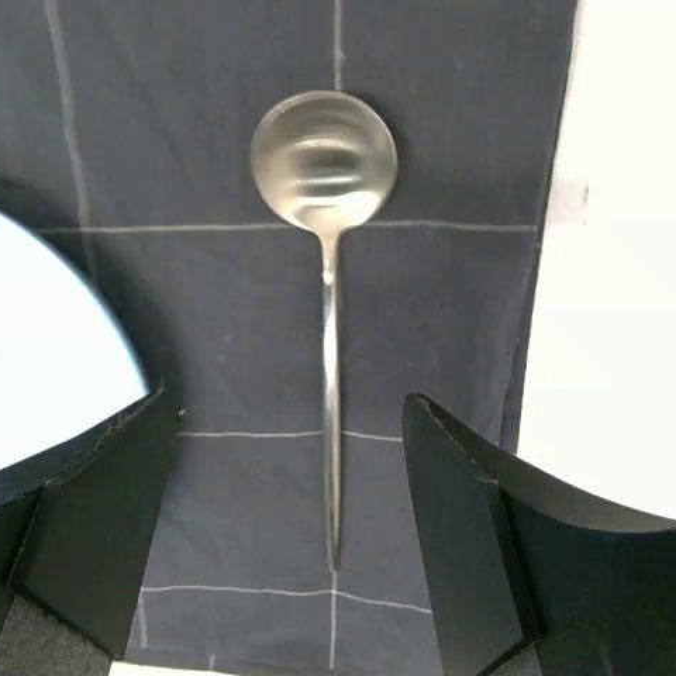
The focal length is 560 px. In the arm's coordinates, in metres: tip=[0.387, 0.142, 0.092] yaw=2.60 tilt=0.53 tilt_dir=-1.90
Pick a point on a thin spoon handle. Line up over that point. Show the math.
Thin spoon handle: pixel (328, 245)
Going straight down, the gripper lands at: (318, 318)
Offset right in the image ≈ 0.004 m
Offset up in the image ≈ 0.029 m
Image right, in the arm's axes = (cos(yaw), sin(yaw)) = (cos(2.60), sin(2.60)) = (-0.857, 0.516)
Image up, in the arm's axes = (-sin(yaw), cos(yaw)) = (-0.516, -0.857)
Move = offset right · image right + offset up · image up = 0.004 · (-0.857, 0.516) + 0.029 · (-0.516, -0.857) = (-0.018, -0.023) m
Target = tip + move = (0.387, 0.142) + (-0.018, -0.023) = (0.369, 0.119) m
Length of the move = √((-0.018)² + (-0.023)²) = 0.029 m
Already lined up (within 0.02 m)? 0.029 ≥ 0.02, so no
